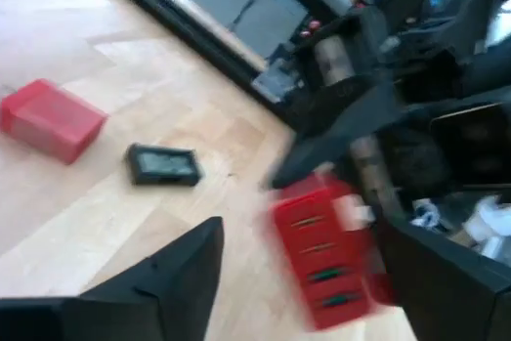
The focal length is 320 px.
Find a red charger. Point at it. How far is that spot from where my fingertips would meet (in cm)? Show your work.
Where the fingertips would meet: at (299, 226), depth: about 11.0 cm
Red charger: at (47, 118), depth: about 22.6 cm
Ahead = object depth - fingertip depth = 22.6 - 11.0 = 11.6 cm
Right of the fingertips: about -17.0 cm
Down from the fingertips: about -5.7 cm
Distance = sqrt(ahead^2 + right^2 + down^2) = sqrt(11.6^2 + (-17.0)^2 + (-5.7)^2) = 21.4 cm
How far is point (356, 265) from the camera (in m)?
0.102
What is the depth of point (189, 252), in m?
0.077
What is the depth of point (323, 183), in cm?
11.0
